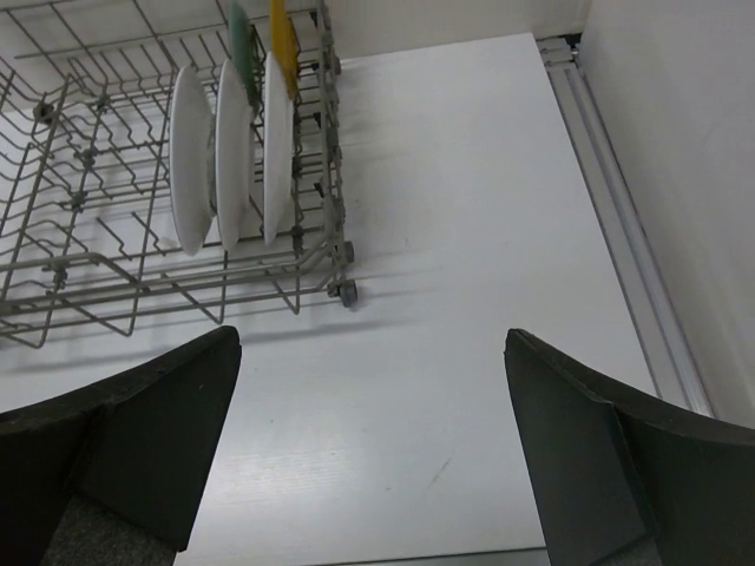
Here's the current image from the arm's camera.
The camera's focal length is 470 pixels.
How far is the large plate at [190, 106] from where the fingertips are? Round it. 38 cm.
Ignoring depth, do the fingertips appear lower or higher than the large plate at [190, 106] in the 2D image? Lower.
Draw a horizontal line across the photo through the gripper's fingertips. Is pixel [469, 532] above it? No.
